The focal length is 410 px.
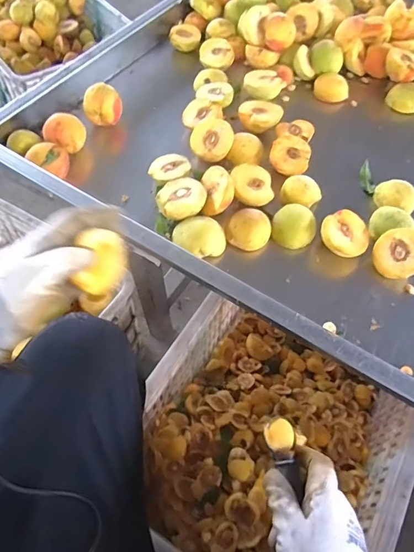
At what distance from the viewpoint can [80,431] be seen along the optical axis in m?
0.405

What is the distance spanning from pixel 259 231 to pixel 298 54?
394mm

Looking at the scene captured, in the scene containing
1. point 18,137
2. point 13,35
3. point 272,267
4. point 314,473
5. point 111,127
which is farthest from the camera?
point 13,35

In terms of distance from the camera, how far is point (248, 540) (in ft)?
1.666

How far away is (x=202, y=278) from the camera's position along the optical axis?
0.467 m

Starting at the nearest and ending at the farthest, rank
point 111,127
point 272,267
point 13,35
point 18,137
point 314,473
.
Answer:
point 314,473 → point 272,267 → point 18,137 → point 111,127 → point 13,35

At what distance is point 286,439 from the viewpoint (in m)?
0.396

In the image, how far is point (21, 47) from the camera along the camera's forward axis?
107.3cm

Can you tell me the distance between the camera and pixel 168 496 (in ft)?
1.787

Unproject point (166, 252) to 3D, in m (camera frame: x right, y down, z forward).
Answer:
(-0.046, -0.027, 0.477)

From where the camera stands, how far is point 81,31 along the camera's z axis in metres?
1.142

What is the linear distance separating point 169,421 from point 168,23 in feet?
2.417

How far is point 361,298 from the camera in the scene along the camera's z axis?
0.500 m

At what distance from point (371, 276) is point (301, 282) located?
0.094 meters

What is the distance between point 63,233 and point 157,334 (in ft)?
1.727

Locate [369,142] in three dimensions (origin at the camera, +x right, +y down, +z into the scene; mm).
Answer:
(260, -215, 660)

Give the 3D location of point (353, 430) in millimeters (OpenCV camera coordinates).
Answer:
(242, 255, 679)

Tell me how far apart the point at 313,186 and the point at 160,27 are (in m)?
0.479

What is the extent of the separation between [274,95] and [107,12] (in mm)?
725

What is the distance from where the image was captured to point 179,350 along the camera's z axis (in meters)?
0.594

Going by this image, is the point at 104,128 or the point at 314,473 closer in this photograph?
the point at 314,473

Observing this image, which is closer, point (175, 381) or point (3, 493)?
point (3, 493)

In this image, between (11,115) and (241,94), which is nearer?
(11,115)
